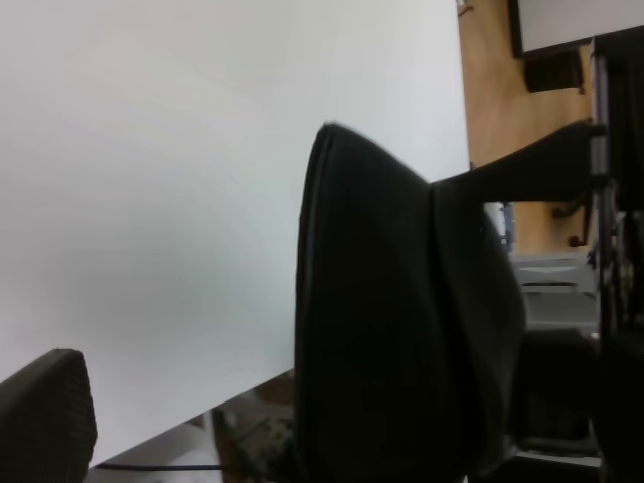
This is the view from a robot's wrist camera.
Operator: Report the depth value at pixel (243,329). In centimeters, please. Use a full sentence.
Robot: Pixel (243,329) sits 47.2 centimeters from the camera.
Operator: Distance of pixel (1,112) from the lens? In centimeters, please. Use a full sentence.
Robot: Pixel (1,112) has a depth from the camera of 32.9 centimeters.
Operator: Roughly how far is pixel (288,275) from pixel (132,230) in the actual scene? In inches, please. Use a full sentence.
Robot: As the crow flies, pixel (288,275) to pixel (132,230) is 6.3 inches.
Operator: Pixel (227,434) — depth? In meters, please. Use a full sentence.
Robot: Pixel (227,434) has a depth from the camera of 1.409 meters.
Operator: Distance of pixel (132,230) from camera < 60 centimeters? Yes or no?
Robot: yes
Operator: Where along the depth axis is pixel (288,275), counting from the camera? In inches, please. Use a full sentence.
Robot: The camera sees pixel (288,275) at a depth of 20.4 inches.
